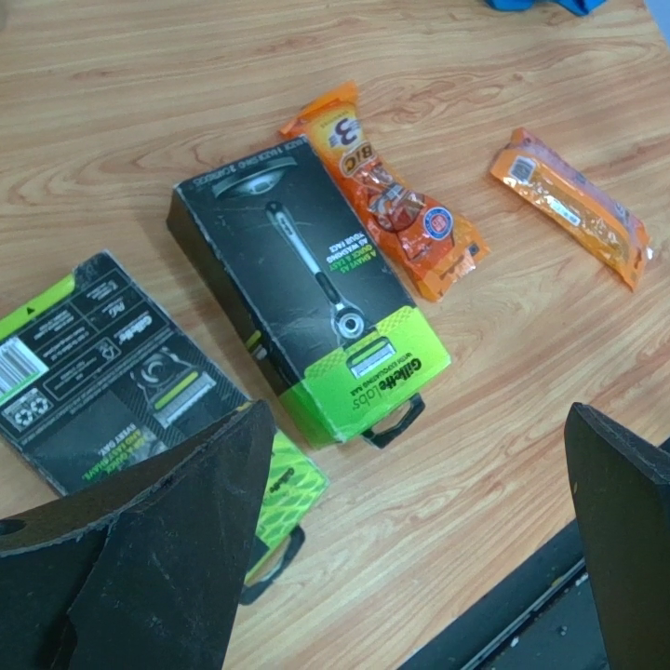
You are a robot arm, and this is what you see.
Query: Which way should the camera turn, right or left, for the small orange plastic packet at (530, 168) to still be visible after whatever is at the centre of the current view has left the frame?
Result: right
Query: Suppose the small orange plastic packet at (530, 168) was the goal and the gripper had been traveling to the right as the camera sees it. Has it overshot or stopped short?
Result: stopped short
